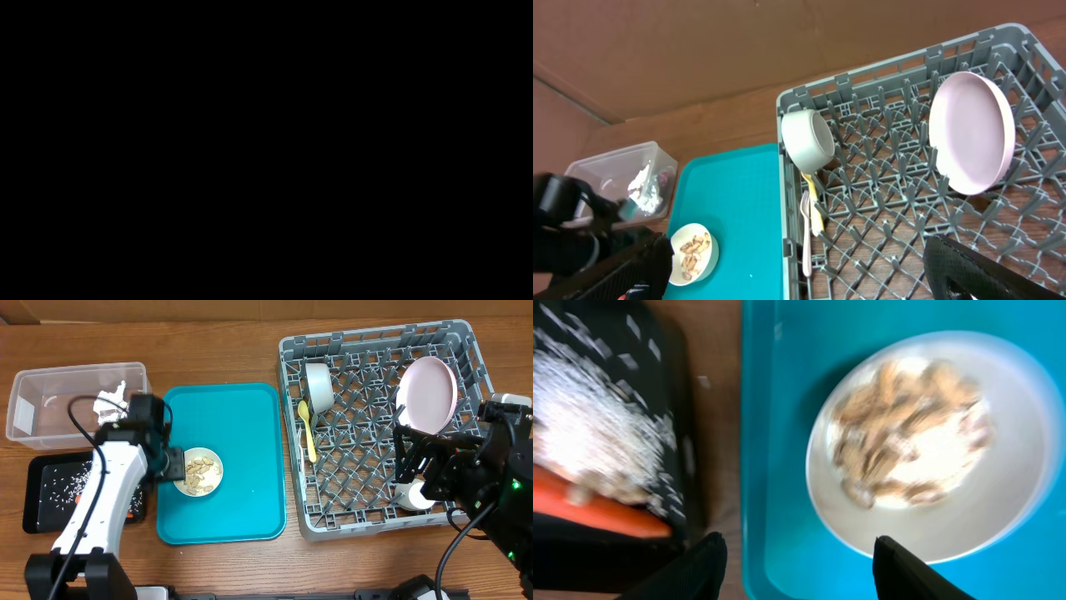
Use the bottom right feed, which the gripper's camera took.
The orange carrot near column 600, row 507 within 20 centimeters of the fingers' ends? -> yes
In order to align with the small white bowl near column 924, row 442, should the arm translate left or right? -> right
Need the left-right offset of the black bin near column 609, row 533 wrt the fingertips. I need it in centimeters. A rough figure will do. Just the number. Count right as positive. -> -15
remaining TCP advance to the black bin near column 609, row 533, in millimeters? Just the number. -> 88
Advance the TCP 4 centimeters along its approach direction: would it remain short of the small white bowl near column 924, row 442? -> yes
